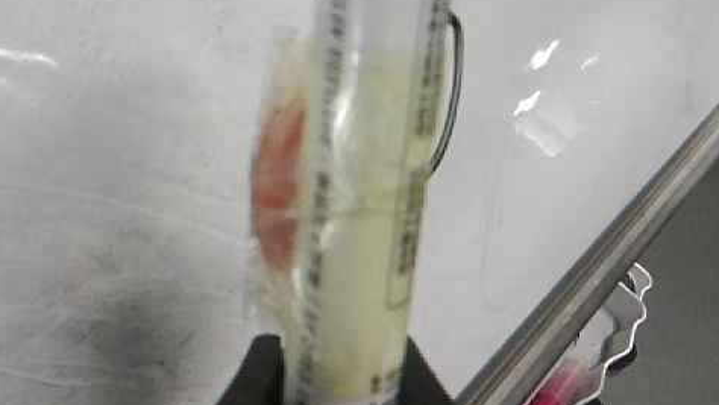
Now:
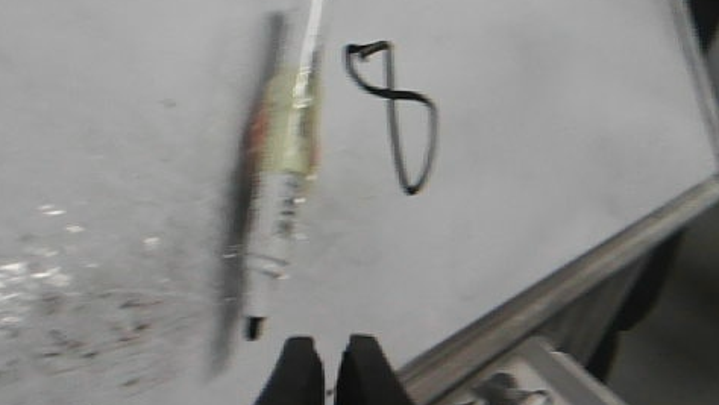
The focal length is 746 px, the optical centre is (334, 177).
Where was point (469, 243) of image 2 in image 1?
[505, 219]
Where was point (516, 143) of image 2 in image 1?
[572, 42]
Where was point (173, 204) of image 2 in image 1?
out of view
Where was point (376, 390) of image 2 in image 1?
on the gripper
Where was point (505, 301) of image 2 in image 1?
[552, 284]
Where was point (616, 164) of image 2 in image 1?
[695, 35]
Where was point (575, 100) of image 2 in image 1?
out of view
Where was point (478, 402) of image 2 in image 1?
hidden
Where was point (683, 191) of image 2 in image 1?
out of view
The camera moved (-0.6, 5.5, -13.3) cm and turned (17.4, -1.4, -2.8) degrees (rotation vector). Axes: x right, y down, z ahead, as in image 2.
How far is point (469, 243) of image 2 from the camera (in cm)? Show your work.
In image 1: (505, 219)
Lens distortion: small
Corrected for the turn = (505, 219) rotated by (-17.4, 1.4, 2.8) degrees = (529, 468)
Shift in y = 468 − 243 = 225 px
Pixels from centre = 468 − 177 = 291 px
Depth = (focal length × move down − pixels from centre × move ahead) / shift = (746 × 5.5 − 291 × (-13.3)) / 225 = (4103 − (-3870.3)) / 225 = 7973.3 / 225 = 35.4 cm
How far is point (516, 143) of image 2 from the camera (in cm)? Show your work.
In image 1: (572, 42)
Lens distortion: small
Corrected for the turn = (572, 42) rotated by (-17.4, 1.4, 2.8) degrees = (592, 283)
Shift in y = 283 − 143 = 140 px
Pixels from centre = 283 − 177 = 106 px
Depth = (focal length × move down − pixels from centre × move ahead) / shift = (746 × 5.5 − 106 × (-13.3)) / 140 = (4103 − (-1409.8)) / 140 = 5512.8 / 140 = 39.4 cm
